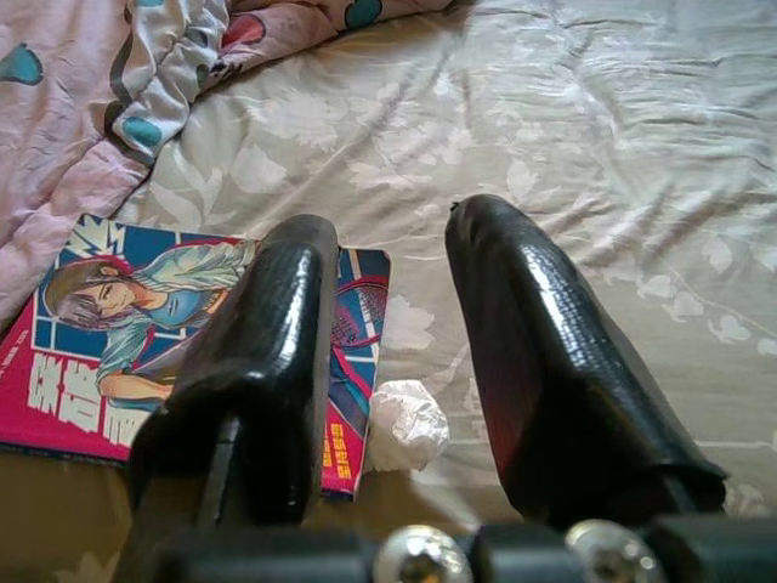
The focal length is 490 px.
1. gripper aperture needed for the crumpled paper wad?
I'd put it at 4 cm.
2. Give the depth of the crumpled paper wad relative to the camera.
Looks like 23 cm.
